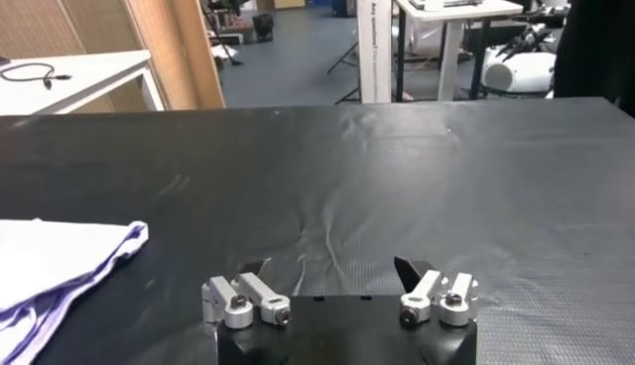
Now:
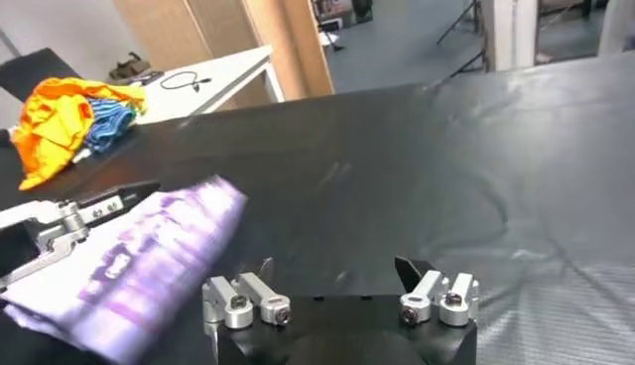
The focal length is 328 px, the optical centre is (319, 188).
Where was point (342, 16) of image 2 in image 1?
[243, 32]
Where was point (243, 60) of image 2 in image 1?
[117, 61]
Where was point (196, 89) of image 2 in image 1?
[48, 86]
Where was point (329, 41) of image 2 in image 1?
[227, 54]
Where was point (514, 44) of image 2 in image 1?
[375, 82]
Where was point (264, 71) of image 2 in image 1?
[140, 76]
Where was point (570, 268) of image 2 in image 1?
[336, 264]
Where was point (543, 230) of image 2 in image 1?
[328, 236]
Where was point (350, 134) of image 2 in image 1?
[200, 148]
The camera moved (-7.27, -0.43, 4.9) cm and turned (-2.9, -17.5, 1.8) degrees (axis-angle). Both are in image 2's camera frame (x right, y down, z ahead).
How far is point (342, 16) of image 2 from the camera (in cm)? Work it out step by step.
In image 1: (243, 32)
Lens distortion: small
With the camera's turn undone = (243, 32) rotated by (2.9, 17.5, -1.8) degrees = (339, 16)
Disparity in x = 339 - 342 = -3 px, too small to triangulate
Estimated depth ≈ 478.5 cm
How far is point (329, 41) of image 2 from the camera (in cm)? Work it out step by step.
In image 1: (227, 54)
Lens distortion: small
With the camera's turn undone = (227, 54) rotated by (2.9, 17.5, -1.8) degrees = (324, 41)
Disparity in x = 324 - 329 = -5 px, too small to triangulate
Estimated depth ≈ 401.5 cm
